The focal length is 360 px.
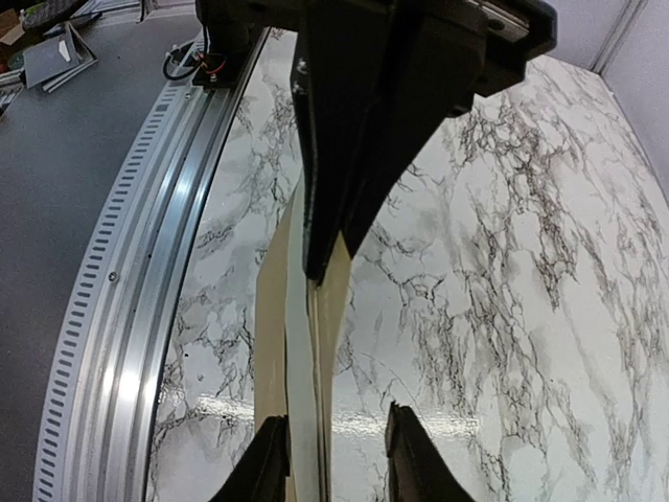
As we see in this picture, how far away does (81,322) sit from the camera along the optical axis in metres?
0.305

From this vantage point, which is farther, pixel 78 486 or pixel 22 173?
pixel 22 173

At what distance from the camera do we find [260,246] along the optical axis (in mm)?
350

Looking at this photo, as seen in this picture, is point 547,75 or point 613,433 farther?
point 547,75

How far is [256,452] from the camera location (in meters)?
0.074

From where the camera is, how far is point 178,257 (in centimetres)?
34.3

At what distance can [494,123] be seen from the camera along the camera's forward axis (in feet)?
1.494

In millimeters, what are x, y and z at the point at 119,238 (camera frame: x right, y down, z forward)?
(-224, -11, 349)

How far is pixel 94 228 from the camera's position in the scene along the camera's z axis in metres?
0.354

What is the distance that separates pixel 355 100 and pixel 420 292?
0.278 meters

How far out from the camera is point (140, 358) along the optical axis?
0.294 metres

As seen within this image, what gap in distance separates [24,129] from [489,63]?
0.668 metres

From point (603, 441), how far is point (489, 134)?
40.8 cm

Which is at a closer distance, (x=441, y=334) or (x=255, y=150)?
(x=441, y=334)

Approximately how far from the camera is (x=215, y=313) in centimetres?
31.7

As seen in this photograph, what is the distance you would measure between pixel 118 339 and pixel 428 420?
0.294m

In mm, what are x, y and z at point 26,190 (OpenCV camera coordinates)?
(-416, -81, 378)
